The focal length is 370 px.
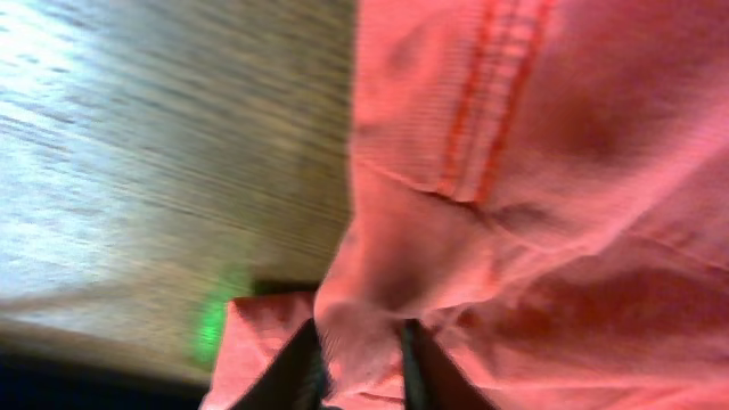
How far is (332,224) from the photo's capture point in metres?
0.089

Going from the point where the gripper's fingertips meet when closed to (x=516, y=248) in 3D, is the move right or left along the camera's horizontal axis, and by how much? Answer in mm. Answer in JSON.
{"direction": "right", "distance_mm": 34}

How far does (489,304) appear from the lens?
4.03 inches

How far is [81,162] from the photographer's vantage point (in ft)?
0.254

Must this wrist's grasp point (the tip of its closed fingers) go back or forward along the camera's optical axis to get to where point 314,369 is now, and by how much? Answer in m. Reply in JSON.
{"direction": "back", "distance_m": 0.018}

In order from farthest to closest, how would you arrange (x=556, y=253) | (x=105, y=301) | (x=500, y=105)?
(x=105, y=301), (x=556, y=253), (x=500, y=105)

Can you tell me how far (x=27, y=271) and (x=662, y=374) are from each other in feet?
0.606

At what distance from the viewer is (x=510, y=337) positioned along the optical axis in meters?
0.110

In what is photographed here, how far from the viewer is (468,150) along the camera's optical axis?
69mm

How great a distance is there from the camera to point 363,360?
0.092 metres

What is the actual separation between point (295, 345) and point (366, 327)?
2.0 cm

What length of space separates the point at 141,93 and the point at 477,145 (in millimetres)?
62

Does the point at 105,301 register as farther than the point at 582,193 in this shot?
Yes

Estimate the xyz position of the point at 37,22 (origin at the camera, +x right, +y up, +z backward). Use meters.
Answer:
(-0.053, 0.030, -0.059)

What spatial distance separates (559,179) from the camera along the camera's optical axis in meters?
0.068

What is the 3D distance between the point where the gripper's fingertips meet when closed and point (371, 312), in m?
0.011

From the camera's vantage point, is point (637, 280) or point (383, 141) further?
point (637, 280)

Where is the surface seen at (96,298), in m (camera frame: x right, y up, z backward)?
(-0.083, -0.029, -0.112)

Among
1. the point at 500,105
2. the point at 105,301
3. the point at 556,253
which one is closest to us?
the point at 500,105

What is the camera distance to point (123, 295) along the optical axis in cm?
11.0

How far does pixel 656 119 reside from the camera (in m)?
0.061

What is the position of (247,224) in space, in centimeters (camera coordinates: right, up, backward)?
(-2.9, -0.5, -8.9)

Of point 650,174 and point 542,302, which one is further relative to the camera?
point 542,302

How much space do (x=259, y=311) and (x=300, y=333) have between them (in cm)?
2.6

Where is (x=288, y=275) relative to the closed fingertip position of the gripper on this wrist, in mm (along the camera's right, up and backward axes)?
(-20, 15, -7)

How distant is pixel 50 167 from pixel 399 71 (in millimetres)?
76

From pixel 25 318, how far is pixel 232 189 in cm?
10.0
